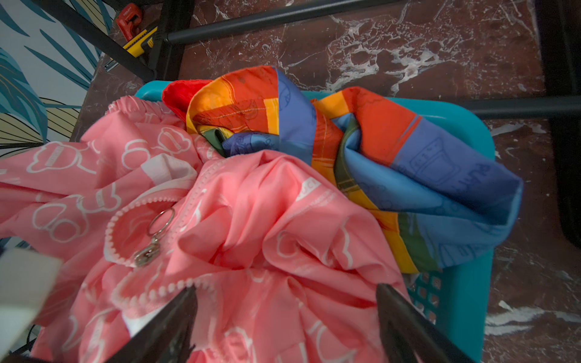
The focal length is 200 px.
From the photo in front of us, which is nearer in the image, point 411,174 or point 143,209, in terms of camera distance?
point 411,174

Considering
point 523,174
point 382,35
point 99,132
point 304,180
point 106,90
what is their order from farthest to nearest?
point 106,90 → point 382,35 → point 523,174 → point 99,132 → point 304,180

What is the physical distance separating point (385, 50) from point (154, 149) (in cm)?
30.3

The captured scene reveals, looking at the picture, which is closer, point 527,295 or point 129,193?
point 129,193

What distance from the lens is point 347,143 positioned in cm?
14.7

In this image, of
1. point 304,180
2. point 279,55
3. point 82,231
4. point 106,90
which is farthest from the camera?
point 106,90

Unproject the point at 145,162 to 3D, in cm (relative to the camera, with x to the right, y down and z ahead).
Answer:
(-11.3, -1.2, 16.4)

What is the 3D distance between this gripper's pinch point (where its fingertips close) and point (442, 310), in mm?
116

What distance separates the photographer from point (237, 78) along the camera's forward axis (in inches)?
6.24

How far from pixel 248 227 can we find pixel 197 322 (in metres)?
0.046

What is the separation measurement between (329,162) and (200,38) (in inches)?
13.75

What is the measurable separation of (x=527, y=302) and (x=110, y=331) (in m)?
0.330

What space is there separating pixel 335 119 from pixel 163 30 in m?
0.390

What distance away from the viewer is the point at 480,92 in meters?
0.234

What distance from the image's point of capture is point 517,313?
18.9cm

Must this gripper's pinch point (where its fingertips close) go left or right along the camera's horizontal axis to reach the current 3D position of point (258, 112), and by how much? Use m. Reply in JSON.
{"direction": "left", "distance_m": 0.022}

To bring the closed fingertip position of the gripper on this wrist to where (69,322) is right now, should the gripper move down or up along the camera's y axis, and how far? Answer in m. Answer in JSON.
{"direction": "down", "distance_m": 0.037}

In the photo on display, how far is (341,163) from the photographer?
0.489 feet

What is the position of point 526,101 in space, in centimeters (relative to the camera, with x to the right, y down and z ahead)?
(22.8, -6.7, 19.1)

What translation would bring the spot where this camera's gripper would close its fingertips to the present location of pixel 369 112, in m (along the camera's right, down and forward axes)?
(0.057, -0.092, 0.044)

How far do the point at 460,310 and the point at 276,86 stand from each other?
0.184m

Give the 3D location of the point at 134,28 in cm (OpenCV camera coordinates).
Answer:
(-33.6, -31.2, 45.3)

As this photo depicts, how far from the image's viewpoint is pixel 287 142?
15.9 cm

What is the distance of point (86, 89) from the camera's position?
52.1 cm

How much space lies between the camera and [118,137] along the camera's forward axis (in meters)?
0.171

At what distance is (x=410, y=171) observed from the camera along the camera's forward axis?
0.129 meters

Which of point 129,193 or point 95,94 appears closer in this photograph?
point 129,193
